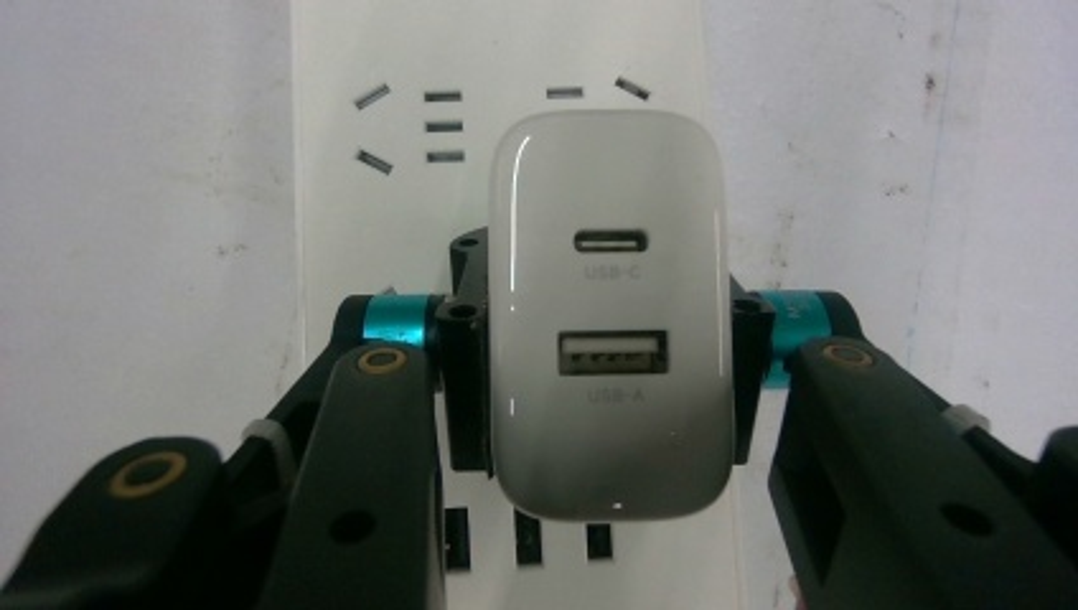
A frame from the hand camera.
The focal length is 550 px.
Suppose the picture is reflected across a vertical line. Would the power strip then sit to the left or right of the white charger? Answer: right
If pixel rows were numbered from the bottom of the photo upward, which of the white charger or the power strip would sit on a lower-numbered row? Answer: the white charger
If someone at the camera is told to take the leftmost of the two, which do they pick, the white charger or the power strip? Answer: the power strip
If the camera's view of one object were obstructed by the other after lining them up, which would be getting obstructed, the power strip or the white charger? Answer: the power strip
